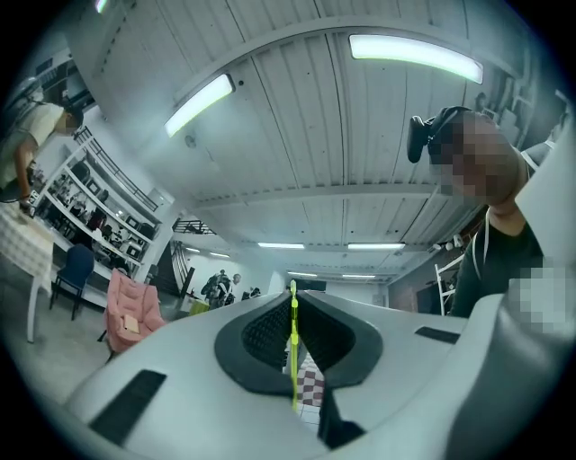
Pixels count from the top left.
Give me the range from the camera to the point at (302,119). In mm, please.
About 1336 millimetres from the camera.
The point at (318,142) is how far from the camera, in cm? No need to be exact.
The camera is 154 centimetres from the point at (318,142).
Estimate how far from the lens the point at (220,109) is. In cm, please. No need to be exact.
129 centimetres.
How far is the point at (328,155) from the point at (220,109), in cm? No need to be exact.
Roughly 153 centimetres.
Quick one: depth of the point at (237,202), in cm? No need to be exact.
262 centimetres.
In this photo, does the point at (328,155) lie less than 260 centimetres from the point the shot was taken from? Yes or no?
yes
